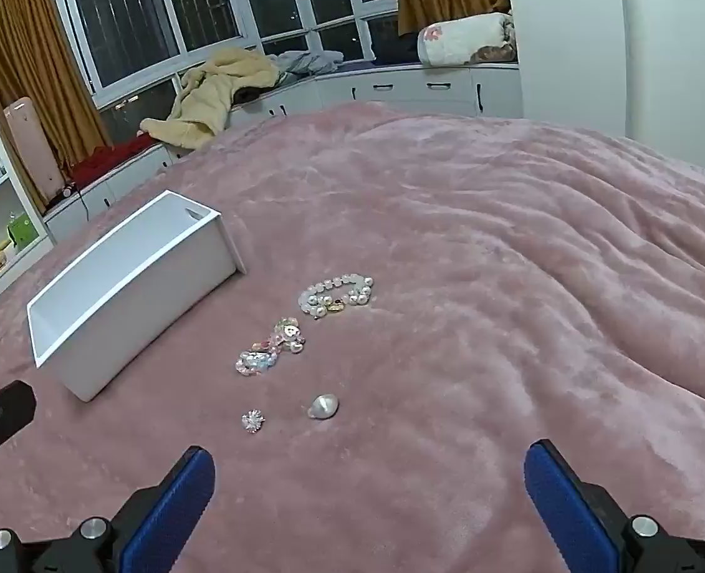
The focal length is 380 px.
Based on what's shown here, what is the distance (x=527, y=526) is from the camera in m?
0.177

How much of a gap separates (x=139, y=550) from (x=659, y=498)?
0.807 ft

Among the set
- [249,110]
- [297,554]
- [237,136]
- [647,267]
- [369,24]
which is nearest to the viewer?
[297,554]

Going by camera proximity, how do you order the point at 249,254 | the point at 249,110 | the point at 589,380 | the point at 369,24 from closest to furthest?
the point at 589,380 < the point at 249,254 < the point at 249,110 < the point at 369,24

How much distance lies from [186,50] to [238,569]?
9.181 feet

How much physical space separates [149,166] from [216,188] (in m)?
1.268

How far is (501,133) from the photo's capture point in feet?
2.235

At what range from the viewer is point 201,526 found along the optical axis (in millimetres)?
239

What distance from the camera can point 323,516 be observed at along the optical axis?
22.4 centimetres

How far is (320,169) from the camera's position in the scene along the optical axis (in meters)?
0.706

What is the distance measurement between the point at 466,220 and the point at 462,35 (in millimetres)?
1447

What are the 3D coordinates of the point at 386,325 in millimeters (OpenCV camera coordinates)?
(32, 36, 358)

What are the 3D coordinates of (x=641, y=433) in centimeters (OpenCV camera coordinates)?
(18.6, 8.8, 18.0)

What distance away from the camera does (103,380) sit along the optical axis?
39.7 cm

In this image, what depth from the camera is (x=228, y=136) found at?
4.190ft

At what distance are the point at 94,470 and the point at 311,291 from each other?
32.6 centimetres

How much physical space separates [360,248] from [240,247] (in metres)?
0.189

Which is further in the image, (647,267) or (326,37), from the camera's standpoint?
(326,37)

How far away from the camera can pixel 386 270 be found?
43.0cm

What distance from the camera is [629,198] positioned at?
1.340 feet

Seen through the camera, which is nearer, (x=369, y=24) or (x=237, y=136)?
(x=237, y=136)

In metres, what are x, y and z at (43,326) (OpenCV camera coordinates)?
(-0.459, 0.040, 0.427)

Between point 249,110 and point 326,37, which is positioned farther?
point 326,37
